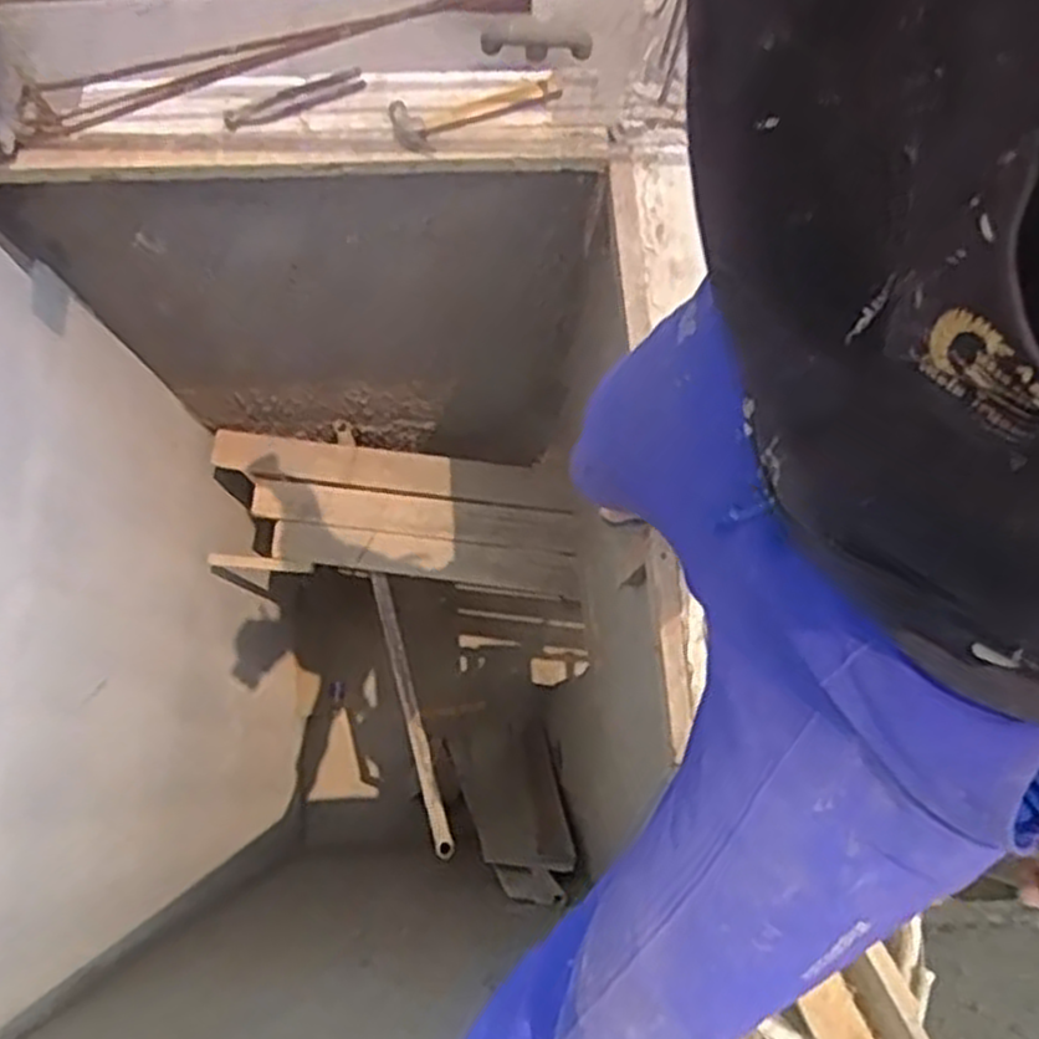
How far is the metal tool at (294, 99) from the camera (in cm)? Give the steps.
Opposite edges: (223, 124), (363, 77)
Real size across the line of sight ≈ 22.8 cm
Size in the image = √((363 − 223)² + (124 − 77)²) = 148 px
Focal length ≈ 950 px
Distance from the camera = focal length × real size ÷ size in the image = 950 × 22.8 ÷ 148 = 146.4 cm
